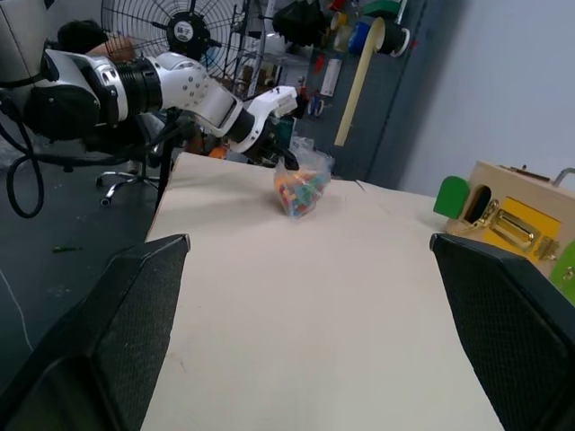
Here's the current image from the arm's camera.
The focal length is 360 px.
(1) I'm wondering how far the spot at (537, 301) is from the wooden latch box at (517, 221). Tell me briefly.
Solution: Estimated: 495 millimeters.
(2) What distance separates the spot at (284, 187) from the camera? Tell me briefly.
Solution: I'd estimate 496 millimeters.
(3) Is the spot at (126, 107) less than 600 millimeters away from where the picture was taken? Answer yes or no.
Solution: Yes.
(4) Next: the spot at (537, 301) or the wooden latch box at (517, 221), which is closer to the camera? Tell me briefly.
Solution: the spot at (537, 301)
